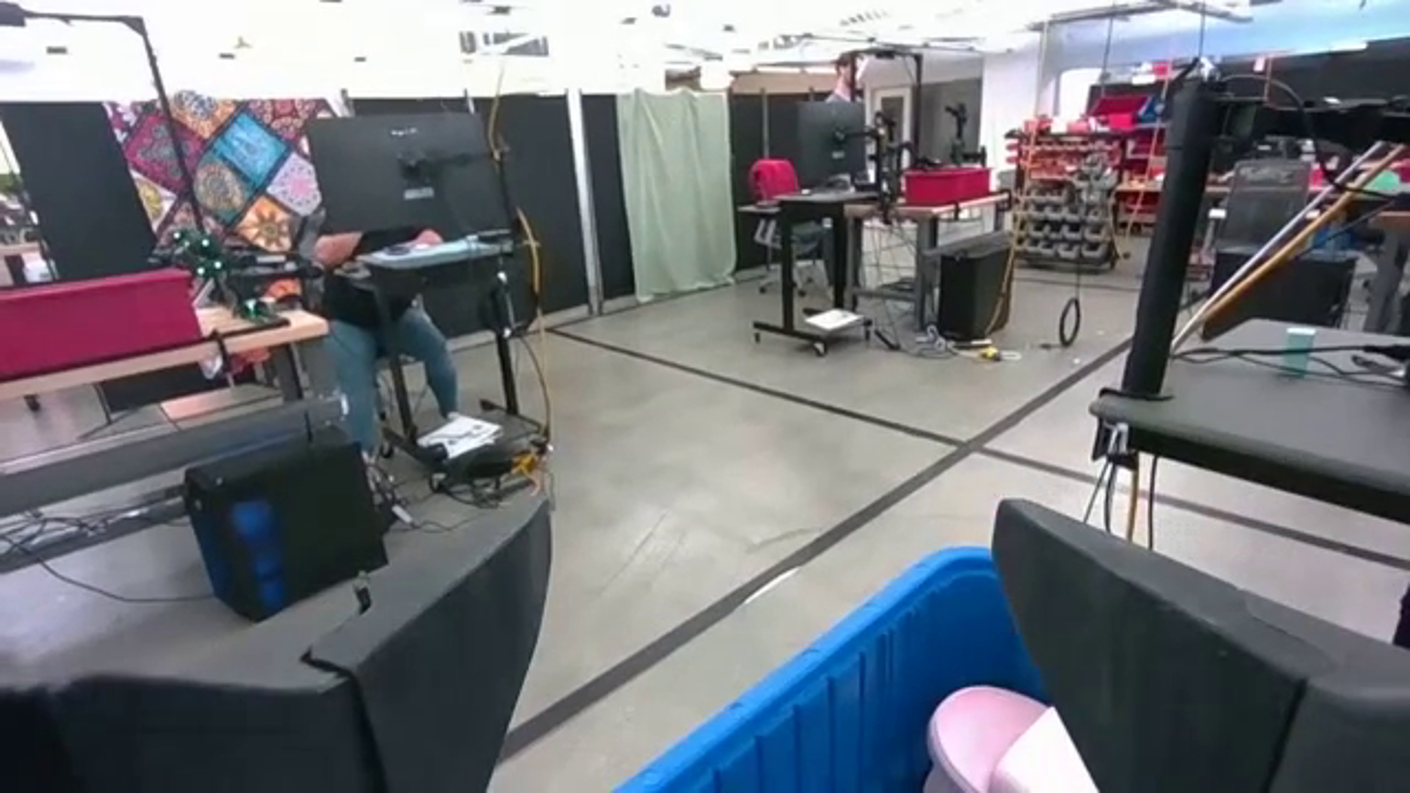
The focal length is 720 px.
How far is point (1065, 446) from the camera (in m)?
3.047
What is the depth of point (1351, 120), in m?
0.819
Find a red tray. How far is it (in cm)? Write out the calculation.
Position in the image: (95, 320)
Opposite edges: (89, 280), (101, 361)
Apparent size = √((101 − 89)² + (361 − 280)²) = 82 px
True size ≈ 23.3 cm
Depth = focal length × true size ÷ apparent size = 720 × 23.3 ÷ 82 = 204.6 cm
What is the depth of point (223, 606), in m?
2.340
